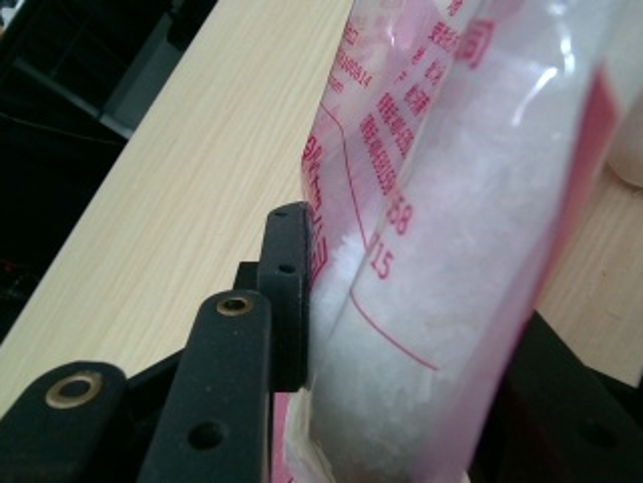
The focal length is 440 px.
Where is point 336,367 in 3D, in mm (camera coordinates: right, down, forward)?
(2, 21, 72)

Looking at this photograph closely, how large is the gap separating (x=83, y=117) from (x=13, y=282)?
0.69 m

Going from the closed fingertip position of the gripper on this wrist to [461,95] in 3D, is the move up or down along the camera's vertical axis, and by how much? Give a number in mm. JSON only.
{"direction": "up", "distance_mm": 22}

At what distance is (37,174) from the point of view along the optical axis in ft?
4.80

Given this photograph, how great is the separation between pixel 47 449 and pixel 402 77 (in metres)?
0.09

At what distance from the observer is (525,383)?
2.34 inches

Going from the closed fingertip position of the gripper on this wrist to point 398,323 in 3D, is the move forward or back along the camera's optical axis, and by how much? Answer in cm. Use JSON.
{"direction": "back", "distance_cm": 4.9}

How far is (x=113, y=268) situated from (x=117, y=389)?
1.107 feet

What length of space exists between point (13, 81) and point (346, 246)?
61.62 inches

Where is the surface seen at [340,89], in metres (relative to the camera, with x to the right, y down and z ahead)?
(0.005, -0.040, 0.116)

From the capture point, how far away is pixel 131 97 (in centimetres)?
149.9

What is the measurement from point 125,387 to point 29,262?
1933mm

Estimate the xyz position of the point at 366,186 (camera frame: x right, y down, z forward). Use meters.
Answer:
(0.009, -0.012, 0.092)

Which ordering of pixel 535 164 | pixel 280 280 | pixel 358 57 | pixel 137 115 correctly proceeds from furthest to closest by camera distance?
pixel 137 115 > pixel 358 57 > pixel 280 280 > pixel 535 164

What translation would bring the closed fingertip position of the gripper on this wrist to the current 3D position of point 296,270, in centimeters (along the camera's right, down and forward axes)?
(-1.3, 0.4, -2.4)

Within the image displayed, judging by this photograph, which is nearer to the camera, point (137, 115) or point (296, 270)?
point (296, 270)

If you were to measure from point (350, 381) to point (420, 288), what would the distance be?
0.02 meters

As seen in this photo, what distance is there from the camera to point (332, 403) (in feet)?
0.24

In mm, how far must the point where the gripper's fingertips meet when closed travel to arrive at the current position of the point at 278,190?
159

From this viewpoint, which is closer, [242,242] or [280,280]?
[280,280]

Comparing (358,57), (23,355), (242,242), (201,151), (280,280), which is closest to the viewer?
(280,280)

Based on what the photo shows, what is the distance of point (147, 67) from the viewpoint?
4.876 ft

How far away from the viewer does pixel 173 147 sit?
389 millimetres

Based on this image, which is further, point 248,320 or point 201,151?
point 201,151

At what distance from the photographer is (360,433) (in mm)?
68

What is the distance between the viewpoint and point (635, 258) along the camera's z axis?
0.14m

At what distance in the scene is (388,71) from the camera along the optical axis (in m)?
0.10
